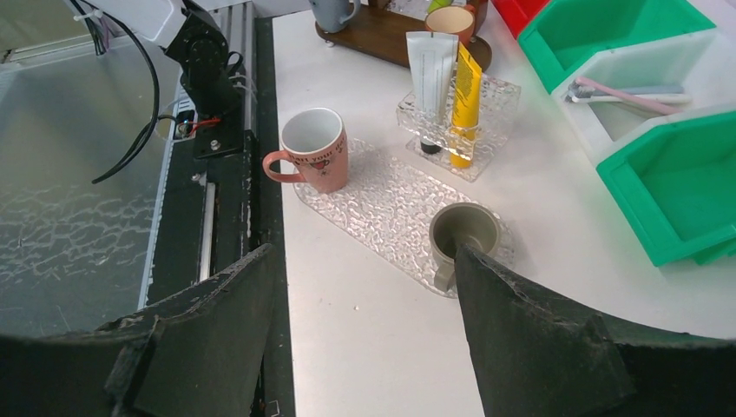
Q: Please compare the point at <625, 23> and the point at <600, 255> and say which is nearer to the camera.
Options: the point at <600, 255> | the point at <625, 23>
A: the point at <600, 255>
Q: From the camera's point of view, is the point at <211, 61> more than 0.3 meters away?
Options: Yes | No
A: Yes
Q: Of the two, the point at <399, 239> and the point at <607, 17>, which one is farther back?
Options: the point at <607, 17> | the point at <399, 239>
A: the point at <607, 17>
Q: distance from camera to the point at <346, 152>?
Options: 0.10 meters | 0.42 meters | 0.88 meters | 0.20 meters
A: 0.42 meters
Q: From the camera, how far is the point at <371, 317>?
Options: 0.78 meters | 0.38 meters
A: 0.38 meters
